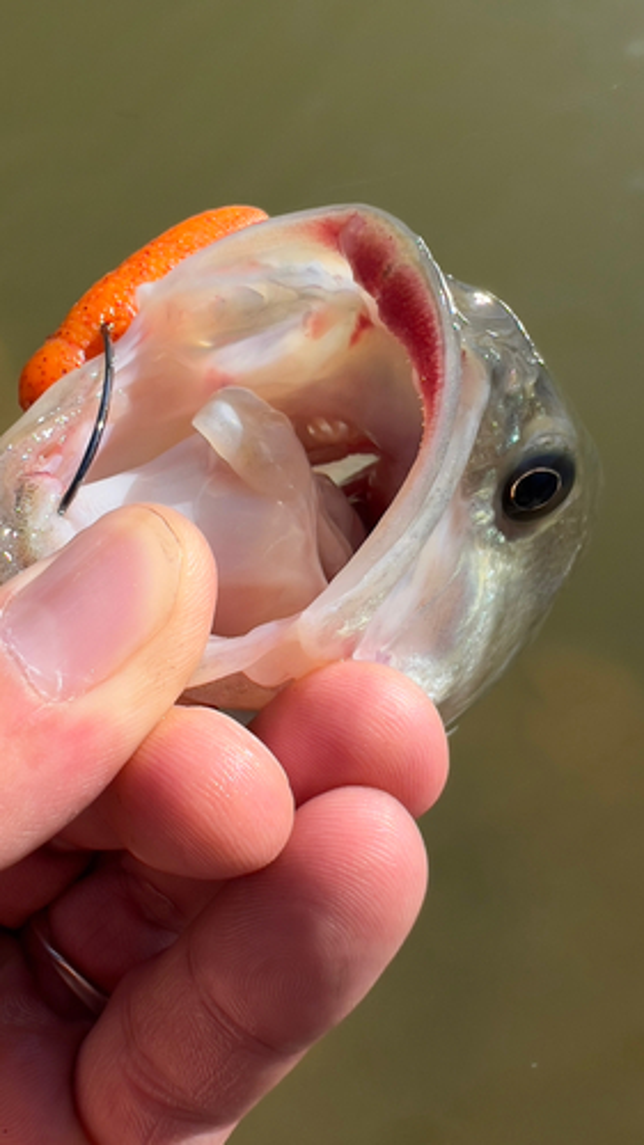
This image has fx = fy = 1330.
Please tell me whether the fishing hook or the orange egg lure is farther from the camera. It's the orange egg lure.
